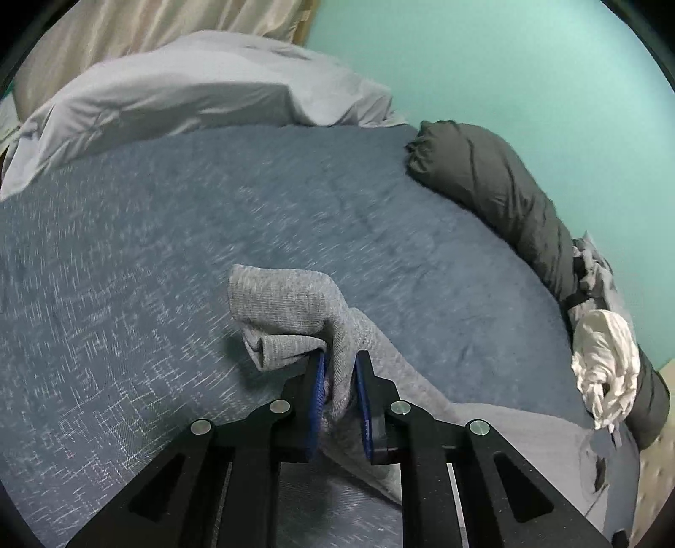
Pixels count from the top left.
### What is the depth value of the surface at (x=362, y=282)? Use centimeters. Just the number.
30.7

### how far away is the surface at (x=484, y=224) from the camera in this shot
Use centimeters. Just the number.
61.6

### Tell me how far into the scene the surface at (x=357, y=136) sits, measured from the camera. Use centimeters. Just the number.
63.4

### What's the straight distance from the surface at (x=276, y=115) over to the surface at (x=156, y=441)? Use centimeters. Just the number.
58.9

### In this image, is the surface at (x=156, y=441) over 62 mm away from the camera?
Yep

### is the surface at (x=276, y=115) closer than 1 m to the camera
Yep

